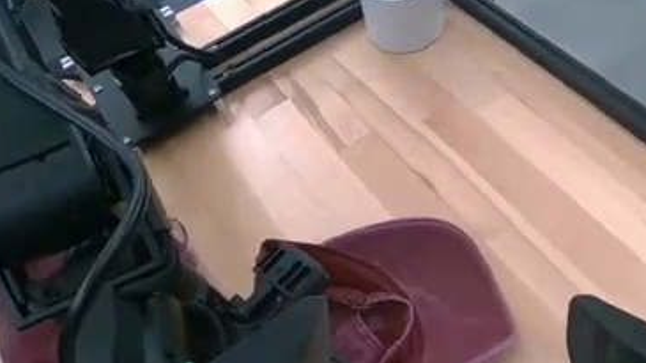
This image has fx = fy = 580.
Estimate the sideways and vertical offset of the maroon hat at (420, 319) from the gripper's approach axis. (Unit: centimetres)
right: 0.3 centimetres, down: 18.2 centimetres
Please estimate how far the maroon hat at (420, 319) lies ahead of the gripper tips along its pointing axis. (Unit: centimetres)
33.0 centimetres
